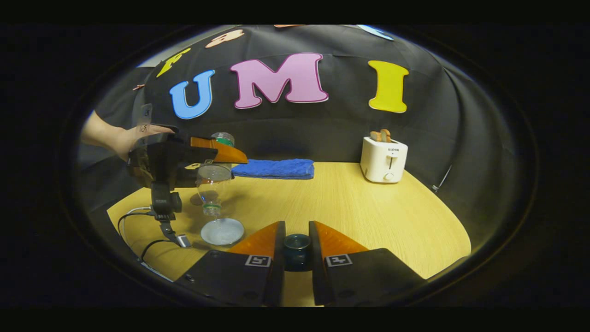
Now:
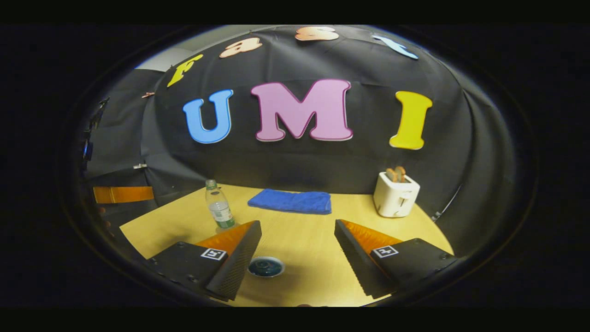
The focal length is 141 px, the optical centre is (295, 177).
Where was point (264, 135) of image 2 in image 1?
[242, 103]
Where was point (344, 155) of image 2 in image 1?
[322, 118]
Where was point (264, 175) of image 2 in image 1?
[244, 145]
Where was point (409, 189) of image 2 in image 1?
[396, 147]
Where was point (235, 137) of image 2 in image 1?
[216, 109]
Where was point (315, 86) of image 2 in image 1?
[288, 59]
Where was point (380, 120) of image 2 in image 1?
[356, 84]
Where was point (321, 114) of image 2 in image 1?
[296, 80]
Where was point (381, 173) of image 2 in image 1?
[366, 137]
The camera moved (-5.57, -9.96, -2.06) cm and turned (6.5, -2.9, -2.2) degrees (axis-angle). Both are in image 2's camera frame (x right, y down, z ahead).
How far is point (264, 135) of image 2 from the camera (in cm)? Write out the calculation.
In image 1: (242, 103)
Lens distortion: too large to triangulate
Estimated depth: about 52.7 cm
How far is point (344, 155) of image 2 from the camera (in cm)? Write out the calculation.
In image 1: (322, 118)
Lens distortion: too large to triangulate
Estimated depth: about 52.2 cm
